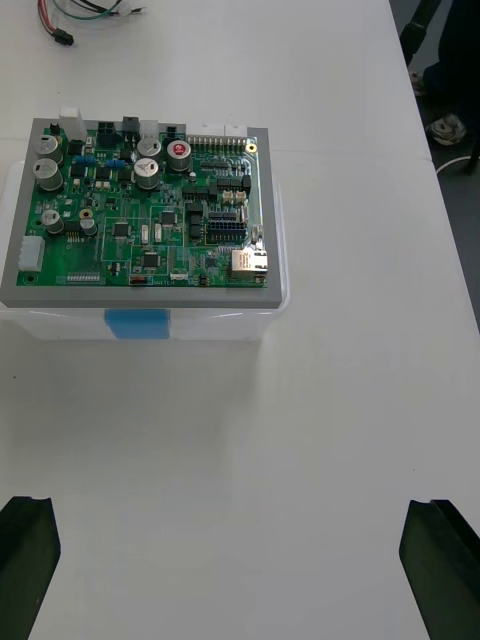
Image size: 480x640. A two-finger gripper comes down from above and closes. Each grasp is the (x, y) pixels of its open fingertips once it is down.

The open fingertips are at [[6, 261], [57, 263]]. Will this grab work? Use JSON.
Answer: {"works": true}

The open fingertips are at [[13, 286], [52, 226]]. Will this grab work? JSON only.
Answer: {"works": false, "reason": "blocked"}

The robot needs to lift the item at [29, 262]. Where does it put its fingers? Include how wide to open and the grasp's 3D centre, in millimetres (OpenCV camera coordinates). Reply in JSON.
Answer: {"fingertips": [[9, 254], [58, 256]], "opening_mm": 33, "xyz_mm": [-139, -45, 271]}

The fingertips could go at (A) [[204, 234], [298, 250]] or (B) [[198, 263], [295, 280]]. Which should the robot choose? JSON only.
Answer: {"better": "B", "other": "slips"}

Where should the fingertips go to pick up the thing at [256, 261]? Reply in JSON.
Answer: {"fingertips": [[202, 264], [294, 269]]}

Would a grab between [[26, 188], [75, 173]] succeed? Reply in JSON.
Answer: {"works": true}

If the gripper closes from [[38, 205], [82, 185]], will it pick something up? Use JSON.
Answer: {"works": false, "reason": "slips"}

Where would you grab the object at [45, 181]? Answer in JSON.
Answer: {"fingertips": [[23, 171], [76, 190]]}

